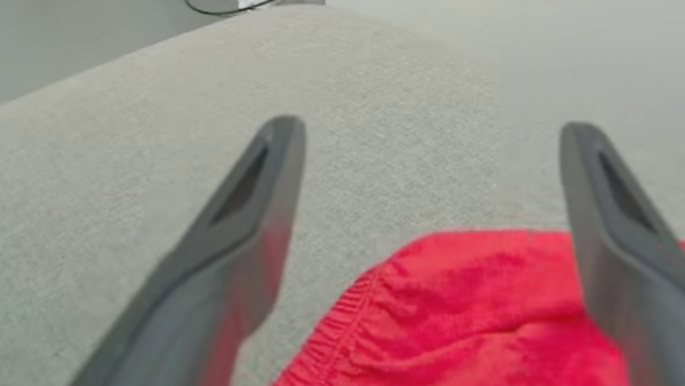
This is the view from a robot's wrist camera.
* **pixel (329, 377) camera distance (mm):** 241
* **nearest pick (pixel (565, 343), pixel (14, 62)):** pixel (565, 343)
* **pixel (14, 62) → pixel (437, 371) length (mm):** 1692
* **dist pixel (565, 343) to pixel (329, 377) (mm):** 83
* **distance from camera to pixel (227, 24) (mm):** 582
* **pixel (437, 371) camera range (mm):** 228
